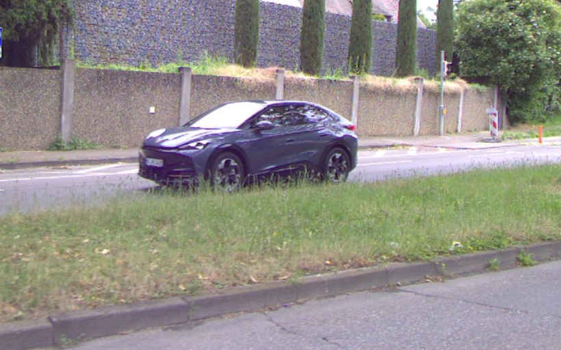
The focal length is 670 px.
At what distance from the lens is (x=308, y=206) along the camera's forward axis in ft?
26.5

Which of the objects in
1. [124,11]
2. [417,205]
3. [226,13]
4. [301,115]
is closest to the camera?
[417,205]

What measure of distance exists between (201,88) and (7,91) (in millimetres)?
6429

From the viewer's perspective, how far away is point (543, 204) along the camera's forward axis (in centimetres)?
863

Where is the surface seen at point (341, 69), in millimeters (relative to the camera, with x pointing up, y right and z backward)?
(4570, 2696, -30675)

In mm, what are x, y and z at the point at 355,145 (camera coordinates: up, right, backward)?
(582, 1433, -13688)

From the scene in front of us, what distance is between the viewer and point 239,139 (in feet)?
37.6

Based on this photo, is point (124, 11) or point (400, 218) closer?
point (400, 218)

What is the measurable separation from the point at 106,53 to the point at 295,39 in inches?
370

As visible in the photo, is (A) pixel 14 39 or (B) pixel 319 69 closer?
(A) pixel 14 39

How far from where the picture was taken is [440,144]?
24.6 meters

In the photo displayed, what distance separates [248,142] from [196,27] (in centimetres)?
1342

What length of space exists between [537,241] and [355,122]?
6409 millimetres

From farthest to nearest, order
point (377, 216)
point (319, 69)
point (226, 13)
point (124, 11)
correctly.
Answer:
point (319, 69) → point (226, 13) → point (124, 11) → point (377, 216)

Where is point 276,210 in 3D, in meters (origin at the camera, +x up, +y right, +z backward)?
(-0.37, -0.07, -7.60)

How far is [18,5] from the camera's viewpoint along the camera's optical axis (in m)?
16.0

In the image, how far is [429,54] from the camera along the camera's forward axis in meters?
36.0

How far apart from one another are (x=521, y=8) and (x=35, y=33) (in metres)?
25.7

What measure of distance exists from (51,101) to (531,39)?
25371 millimetres

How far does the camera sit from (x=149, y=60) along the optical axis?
2256 cm

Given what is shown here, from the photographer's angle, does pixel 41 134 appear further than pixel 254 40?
No

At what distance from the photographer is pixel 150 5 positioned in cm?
2234

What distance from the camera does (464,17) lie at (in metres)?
35.0
